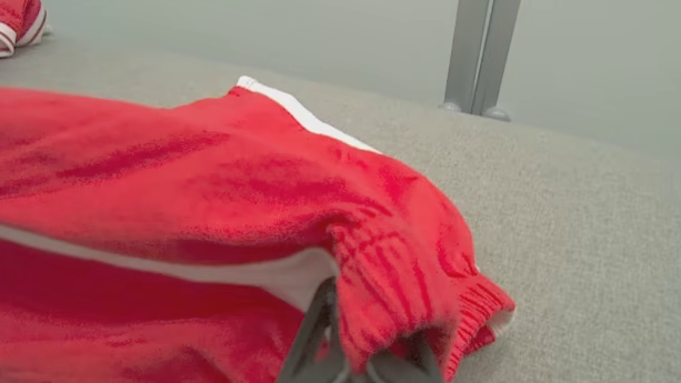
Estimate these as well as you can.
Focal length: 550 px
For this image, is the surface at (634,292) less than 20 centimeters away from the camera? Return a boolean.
False
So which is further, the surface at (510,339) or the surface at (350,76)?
As for the surface at (510,339) and the surface at (350,76), the farther away is the surface at (350,76).
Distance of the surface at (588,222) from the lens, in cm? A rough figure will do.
Along the camera's viewing axis, the surface at (588,222) is 31 centimeters out.
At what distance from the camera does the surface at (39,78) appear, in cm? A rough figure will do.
The distance from the camera to the surface at (39,78) is 45 centimeters.
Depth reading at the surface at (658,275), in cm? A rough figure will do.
In camera coordinates, the surface at (658,275) has a depth of 28 centimeters.
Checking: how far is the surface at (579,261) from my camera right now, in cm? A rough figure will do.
The distance between the lens and the surface at (579,261) is 28 centimeters.
